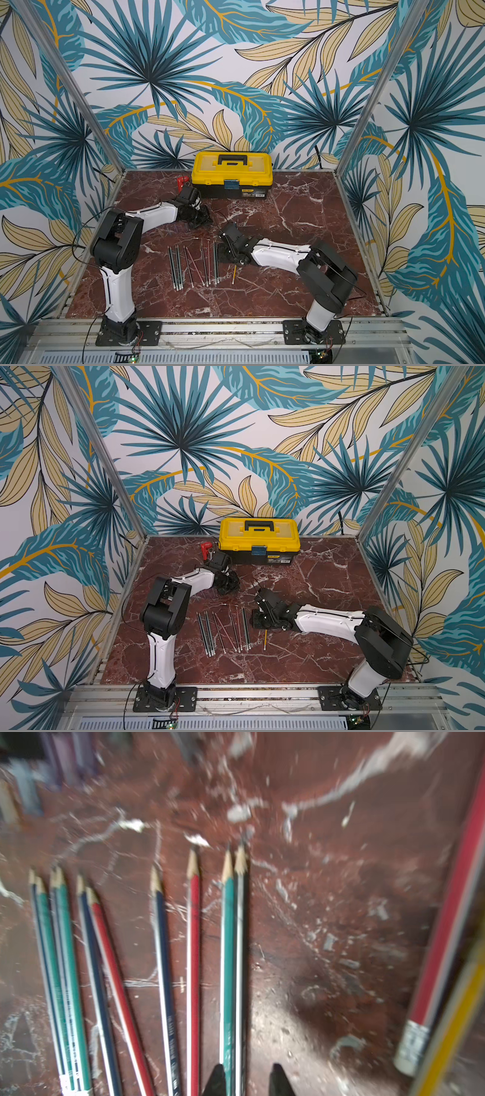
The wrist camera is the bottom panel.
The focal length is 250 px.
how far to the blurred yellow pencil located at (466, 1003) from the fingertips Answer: Something like 0.082m.
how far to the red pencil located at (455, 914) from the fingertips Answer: Something like 0.093m.
